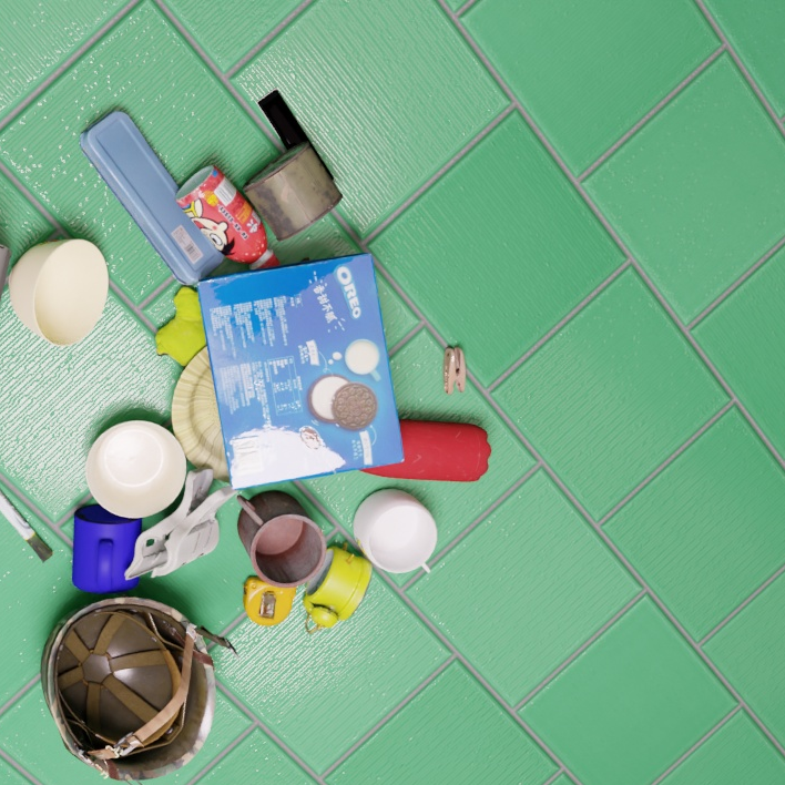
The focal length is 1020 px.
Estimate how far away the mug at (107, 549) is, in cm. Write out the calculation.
Opposite edges: (97, 504), (97, 594)
Actual span ≈ 10.4 cm
Apparent span = 594 - 504 = 90 px
Distance = focal length × actual span / apparent span = 1020 × 10.4 / 90 = 117.9 cm
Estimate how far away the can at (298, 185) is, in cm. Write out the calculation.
Opposite edges: (260, 216), (326, 168)
Actual span ≈ 9.2 cm
Apparent span = √((326 - 260)² + (216 - 168)²) = 82 px
Distance = focal length × actual span / apparent span = 1020 × 9.2 / 82 = 114.4 cm
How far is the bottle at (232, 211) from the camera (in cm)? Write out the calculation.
Opposite edges: (191, 176), (269, 267)
Actual span ≈ 13.4 cm
Apparent span = √((269 - 191)² + (267 - 176)²) = 120 px
Distance = focal length × actual span / apparent span = 1020 × 13.4 / 120 = 113.9 cm
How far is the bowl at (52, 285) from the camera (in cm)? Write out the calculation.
Opposite edges: (59, 240), (58, 345)
Actual span ≈ 11.6 cm
Apparent span = √((59 - 58)² + (345 - 240)²) = 105 px
Distance = focal length × actual span / apparent span = 1020 × 11.6 / 105 = 112.7 cm
